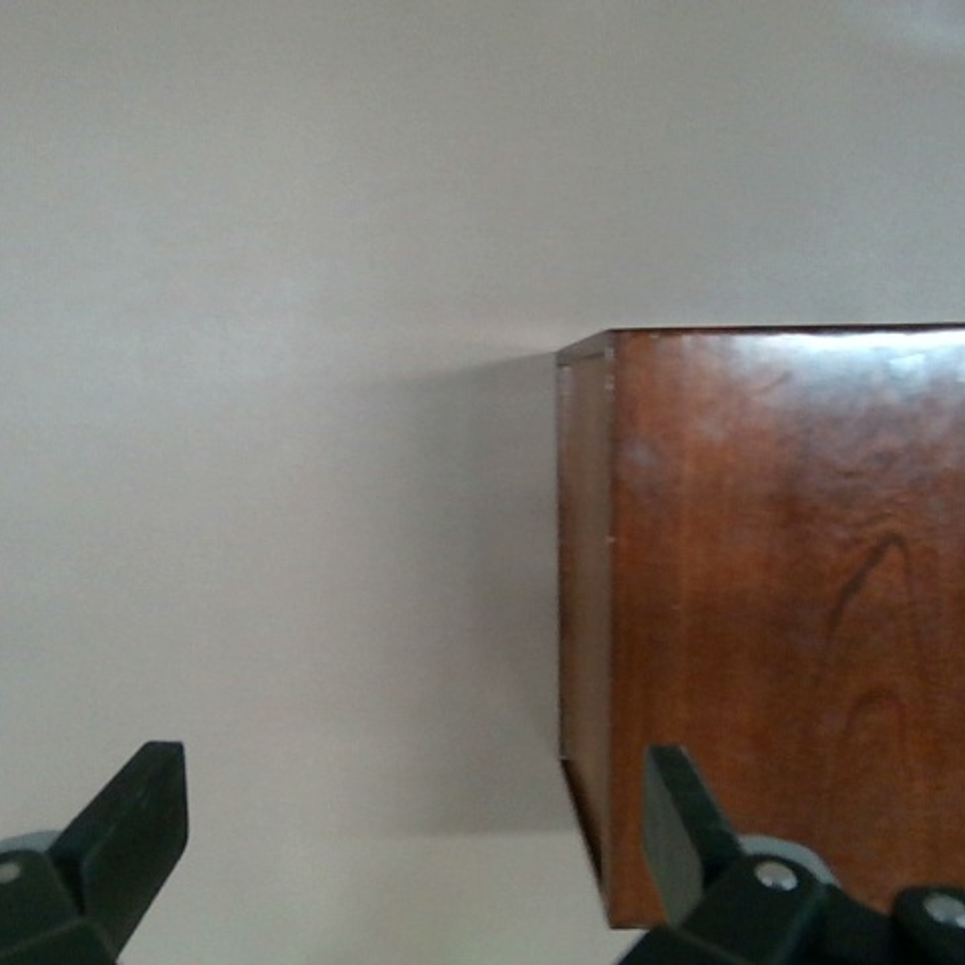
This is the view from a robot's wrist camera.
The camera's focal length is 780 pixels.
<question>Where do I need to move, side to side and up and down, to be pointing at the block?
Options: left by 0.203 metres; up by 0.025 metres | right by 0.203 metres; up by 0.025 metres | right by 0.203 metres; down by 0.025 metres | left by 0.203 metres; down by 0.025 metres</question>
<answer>right by 0.203 metres; up by 0.025 metres</answer>
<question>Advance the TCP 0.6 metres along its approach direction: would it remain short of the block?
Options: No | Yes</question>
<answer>No</answer>
